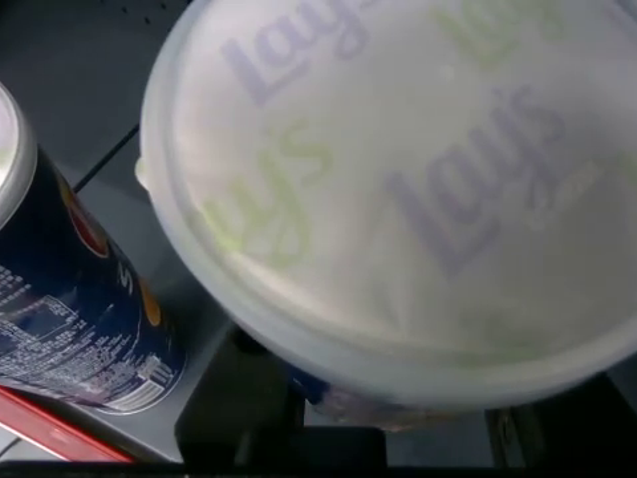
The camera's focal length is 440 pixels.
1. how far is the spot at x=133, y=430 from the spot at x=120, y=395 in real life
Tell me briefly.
2 inches
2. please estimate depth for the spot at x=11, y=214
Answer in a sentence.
The depth is 4 inches.
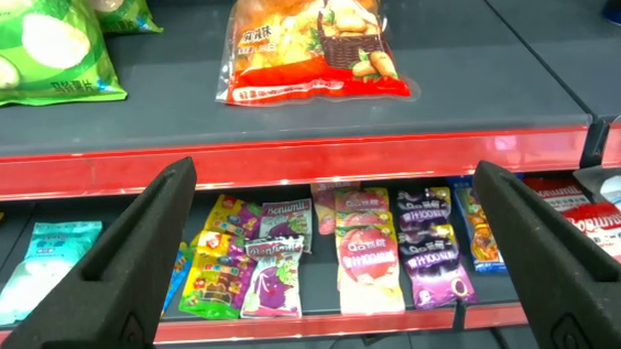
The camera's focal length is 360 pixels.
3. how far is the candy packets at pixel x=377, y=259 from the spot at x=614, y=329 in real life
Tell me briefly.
24 inches
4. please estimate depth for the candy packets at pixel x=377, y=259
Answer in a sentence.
The depth is 26 inches.
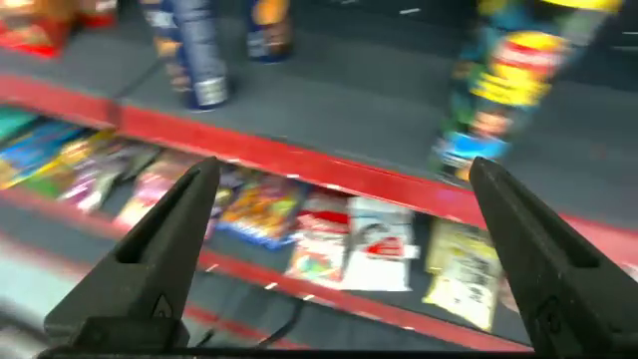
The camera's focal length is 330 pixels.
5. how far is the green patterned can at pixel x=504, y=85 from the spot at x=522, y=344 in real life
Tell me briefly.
25 inches
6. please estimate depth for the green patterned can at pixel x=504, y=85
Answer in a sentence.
The depth is 11 inches.
